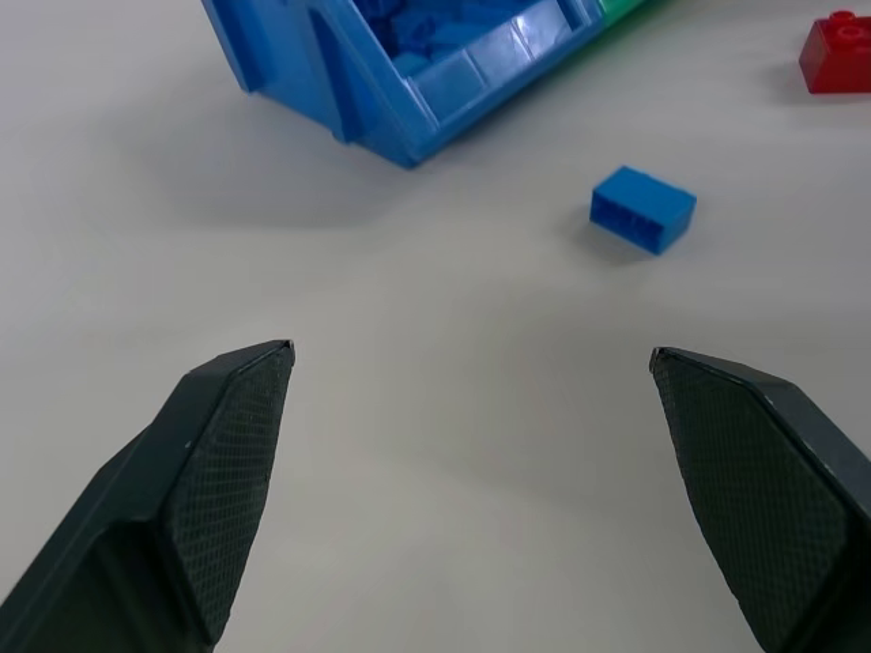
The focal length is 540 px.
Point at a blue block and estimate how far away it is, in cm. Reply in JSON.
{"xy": [648, 211], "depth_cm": 19.8}
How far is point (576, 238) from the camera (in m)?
0.219
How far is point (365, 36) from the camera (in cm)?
21.8
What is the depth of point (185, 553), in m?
0.060
